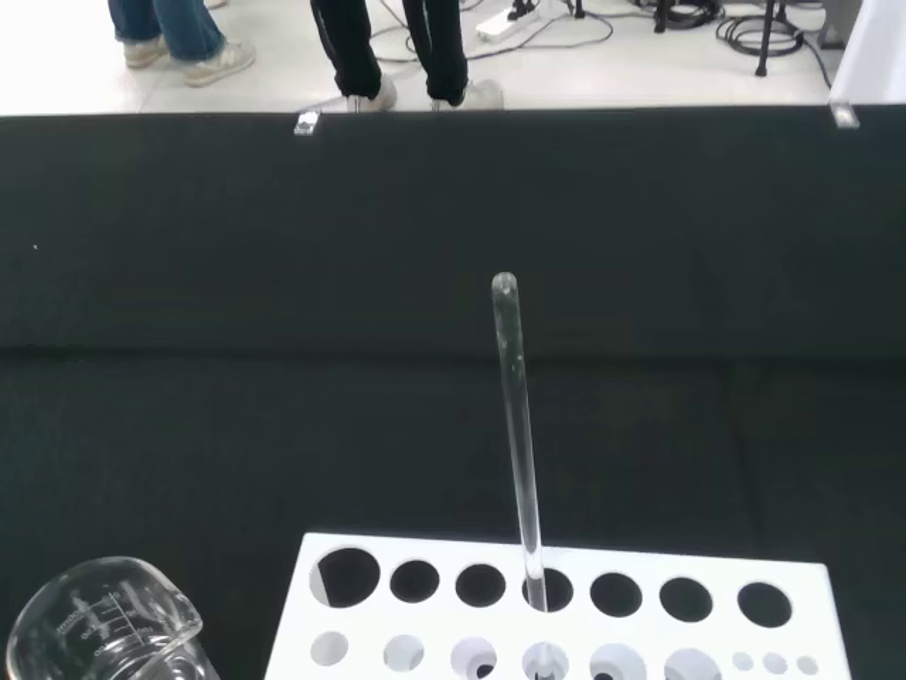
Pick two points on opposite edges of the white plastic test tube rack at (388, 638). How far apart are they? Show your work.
Real size ≈ 22.6 cm
Edge pixels: (285, 607), (834, 607)
Apparent size = 834 − 285 = 549 px
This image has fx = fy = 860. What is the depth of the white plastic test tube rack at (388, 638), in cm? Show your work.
Distance from the camera = focal length × real size ÷ apparent size = 860 × 22.6 ÷ 549 = 35.4 cm
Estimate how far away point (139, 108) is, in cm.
235.8
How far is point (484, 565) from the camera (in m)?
0.380
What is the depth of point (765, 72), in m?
2.365
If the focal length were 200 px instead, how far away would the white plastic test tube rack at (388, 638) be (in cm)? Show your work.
Distance from the camera = focal length × real size ÷ apparent size = 200 × 22.6 ÷ 549 = 8.2 cm
